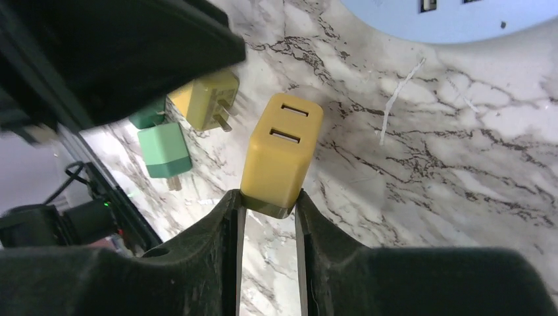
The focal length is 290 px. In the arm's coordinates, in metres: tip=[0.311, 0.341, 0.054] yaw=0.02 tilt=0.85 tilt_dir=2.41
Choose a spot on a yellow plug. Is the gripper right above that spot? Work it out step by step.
Yellow plug: at (283, 138)
Where the gripper would land: (312, 174)
Offset right in the picture ≈ 0.018 m (as if seen from straight overhead; perspective puts the point's pixel left of the landing spot)
Offset up in the picture ≈ 0.036 m
Picture right, in the arm's axes = (cos(yaw), sin(yaw)) = (cos(0.02), sin(0.02)) = (1.000, 0.020)
Picture up, in the arm's axes = (-sin(yaw), cos(yaw)) = (-0.020, 1.000)
Move = offset right × picture right + offset up × picture up = 0.018 × (1.000, 0.020) + 0.036 × (-0.020, 1.000) = (0.017, 0.036) m
Goal = tip + move = (0.311, 0.341) + (0.017, 0.036) = (0.328, 0.377) m
Length of the move = √(0.017² + 0.036²) = 0.040 m
Lined up (within 0.02 m)? 0.040 ≥ 0.02, so no
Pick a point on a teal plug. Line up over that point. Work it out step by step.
Teal plug: at (167, 160)
Where the gripper would land: (312, 174)
Offset right in the picture ≈ -0.135 m
Offset up in the picture ≈ -0.014 m (as if seen from straight overhead; perspective puts the point's pixel above the landing spot)
Picture right, in the arm's axes = (cos(yaw), sin(yaw)) = (cos(0.02), sin(0.02)) = (1.000, 0.020)
Picture up, in the arm's axes = (-sin(yaw), cos(yaw)) = (-0.020, 1.000)
Move = offset right × picture right + offset up × picture up = -0.135 × (1.000, 0.020) + (-0.014) × (-0.020, 1.000) = (-0.135, -0.017) m
Goal = tip + move = (0.311, 0.341) + (-0.135, -0.017) = (0.176, 0.324) m
Length of the move = √((-0.135)² + (-0.017)²) = 0.136 m
Lined up to begin with (within 0.02 m)? 0.136 ≥ 0.02, so no
